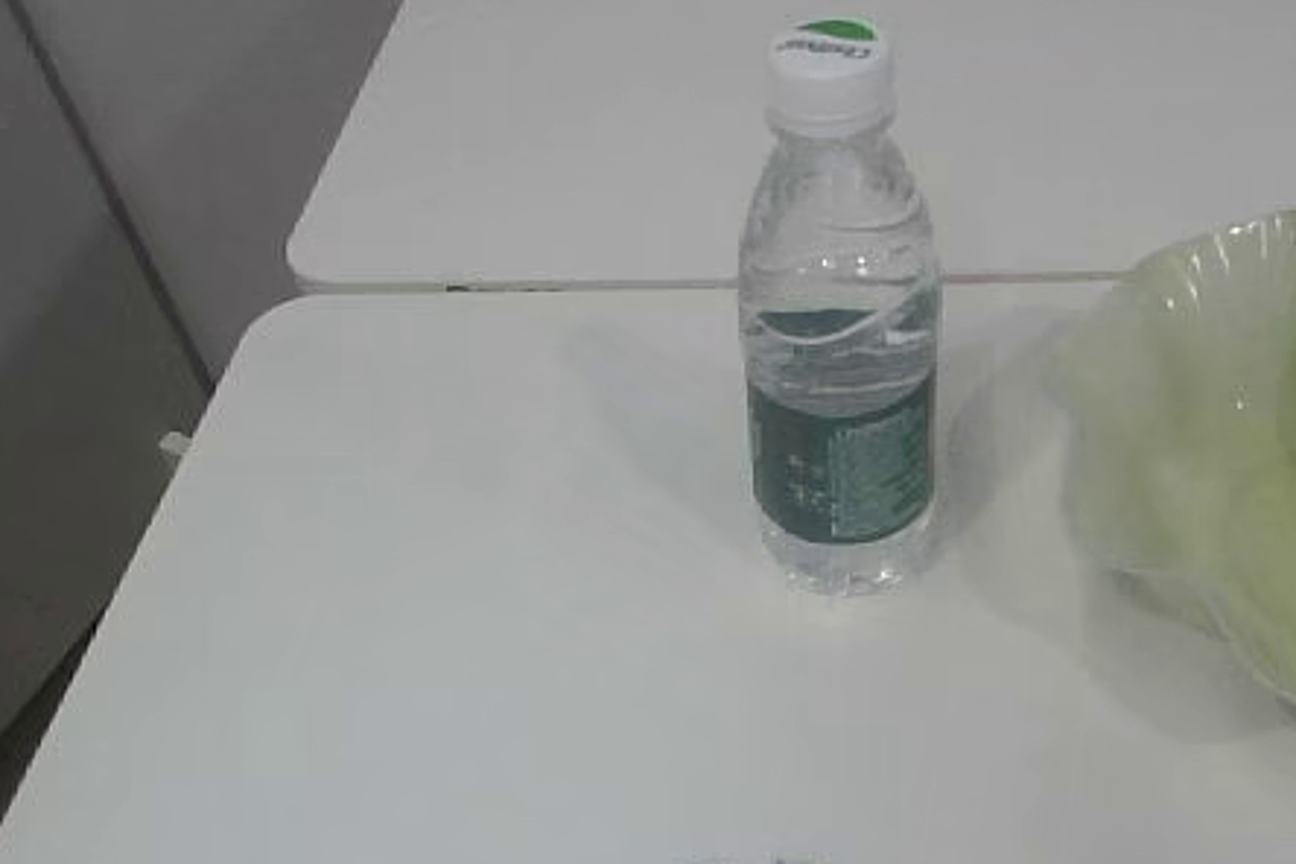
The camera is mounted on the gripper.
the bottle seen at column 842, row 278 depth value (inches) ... 15
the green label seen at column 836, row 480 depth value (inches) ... 17
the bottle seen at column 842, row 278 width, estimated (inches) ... 2
